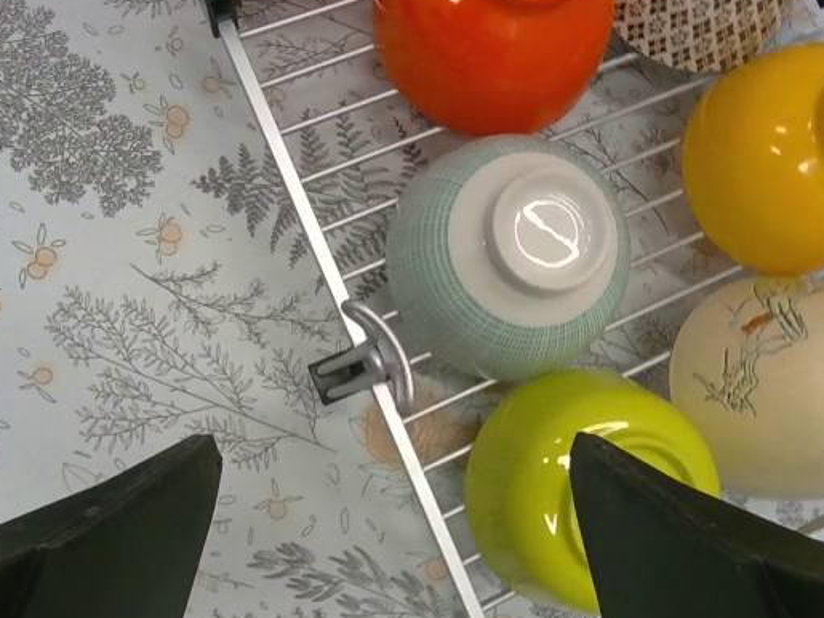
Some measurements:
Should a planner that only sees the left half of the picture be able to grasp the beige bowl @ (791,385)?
no
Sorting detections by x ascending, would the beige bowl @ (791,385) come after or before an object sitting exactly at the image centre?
after
